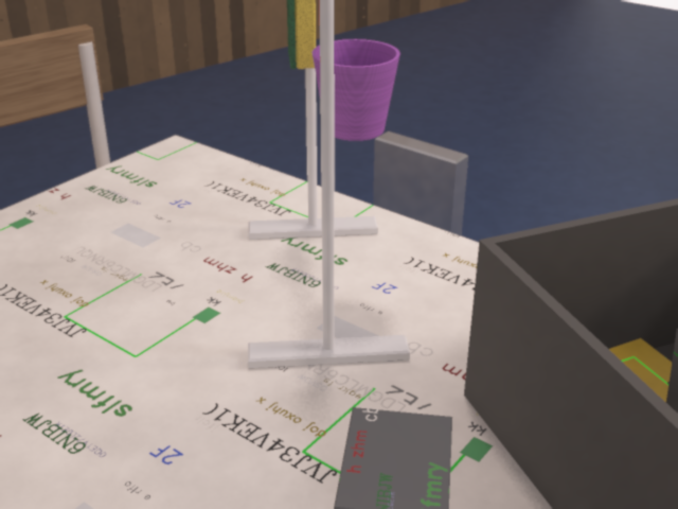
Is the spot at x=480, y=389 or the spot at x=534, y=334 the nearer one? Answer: the spot at x=534, y=334
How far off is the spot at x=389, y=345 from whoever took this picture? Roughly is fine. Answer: about 34 inches
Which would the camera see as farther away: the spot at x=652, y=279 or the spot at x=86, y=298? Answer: the spot at x=86, y=298
